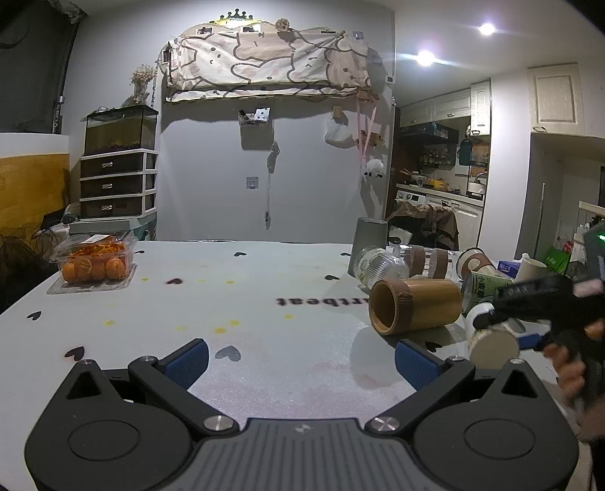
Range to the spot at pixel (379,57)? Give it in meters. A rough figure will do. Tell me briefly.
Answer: Measured from the camera, the spot at pixel (379,57) is 1.07 meters away.
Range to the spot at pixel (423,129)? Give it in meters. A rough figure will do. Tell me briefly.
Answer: Measured from the camera, the spot at pixel (423,129) is 2.69 meters away.
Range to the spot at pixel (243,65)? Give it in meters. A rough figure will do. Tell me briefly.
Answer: Measured from the camera, the spot at pixel (243,65) is 1.00 meters away.
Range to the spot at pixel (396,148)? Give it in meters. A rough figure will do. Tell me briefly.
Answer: Measured from the camera, the spot at pixel (396,148) is 3.26 meters away.
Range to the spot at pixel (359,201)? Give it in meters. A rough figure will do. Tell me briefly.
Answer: Measured from the camera, the spot at pixel (359,201) is 1.35 meters away.
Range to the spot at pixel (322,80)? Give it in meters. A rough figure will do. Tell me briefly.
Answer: Measured from the camera, the spot at pixel (322,80) is 1.07 meters away.
